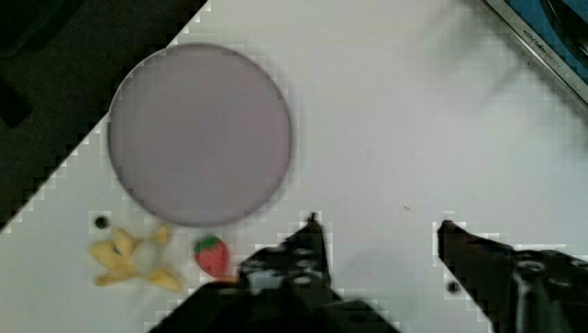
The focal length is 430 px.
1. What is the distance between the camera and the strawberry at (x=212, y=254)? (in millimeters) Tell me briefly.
The estimated depth of the strawberry at (x=212, y=254) from the camera is 507 mm.
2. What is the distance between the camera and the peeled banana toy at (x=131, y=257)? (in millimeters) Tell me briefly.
The estimated depth of the peeled banana toy at (x=131, y=257) from the camera is 515 mm.
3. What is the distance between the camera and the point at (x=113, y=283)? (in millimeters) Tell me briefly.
The estimated depth of the point at (x=113, y=283) from the camera is 514 mm.
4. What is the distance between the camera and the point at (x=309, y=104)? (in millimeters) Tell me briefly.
The estimated depth of the point at (x=309, y=104) from the camera is 503 mm.
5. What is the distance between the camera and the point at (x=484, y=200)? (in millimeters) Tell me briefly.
The estimated depth of the point at (x=484, y=200) from the camera is 510 mm.
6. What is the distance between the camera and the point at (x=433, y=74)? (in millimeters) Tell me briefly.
The estimated depth of the point at (x=433, y=74) from the camera is 507 mm.
